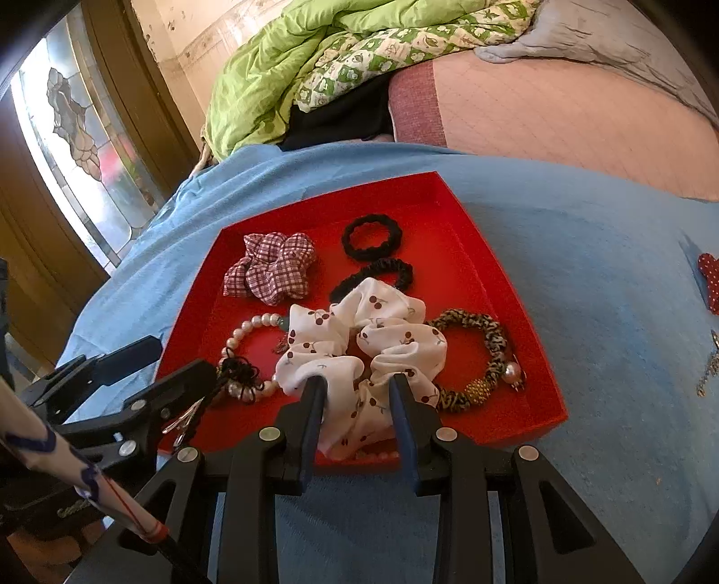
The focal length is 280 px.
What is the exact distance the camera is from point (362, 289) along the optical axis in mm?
147

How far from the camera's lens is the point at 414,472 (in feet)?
0.211

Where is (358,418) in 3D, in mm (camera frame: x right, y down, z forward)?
(2, 46, 112)

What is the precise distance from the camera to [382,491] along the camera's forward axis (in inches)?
4.48

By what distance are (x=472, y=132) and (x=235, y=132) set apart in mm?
468

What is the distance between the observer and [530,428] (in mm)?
84

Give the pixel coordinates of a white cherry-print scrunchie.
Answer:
[360, 337]

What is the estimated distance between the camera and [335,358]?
11.8 centimetres

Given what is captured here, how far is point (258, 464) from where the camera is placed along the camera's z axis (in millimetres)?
61

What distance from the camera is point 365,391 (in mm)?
117

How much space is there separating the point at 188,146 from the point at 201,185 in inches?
22.28

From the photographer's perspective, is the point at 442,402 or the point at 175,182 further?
the point at 175,182

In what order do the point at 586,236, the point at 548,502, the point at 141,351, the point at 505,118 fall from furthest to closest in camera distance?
the point at 505,118
the point at 586,236
the point at 141,351
the point at 548,502

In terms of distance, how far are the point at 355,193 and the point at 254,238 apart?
10.6 cm

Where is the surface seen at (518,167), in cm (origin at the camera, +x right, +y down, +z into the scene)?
(22.0, -19.1, 28.7)

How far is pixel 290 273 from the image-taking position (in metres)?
0.197

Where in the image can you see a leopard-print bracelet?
[483, 355]

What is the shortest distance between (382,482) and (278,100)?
66.9 centimetres

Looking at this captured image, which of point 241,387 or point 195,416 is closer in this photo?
point 195,416
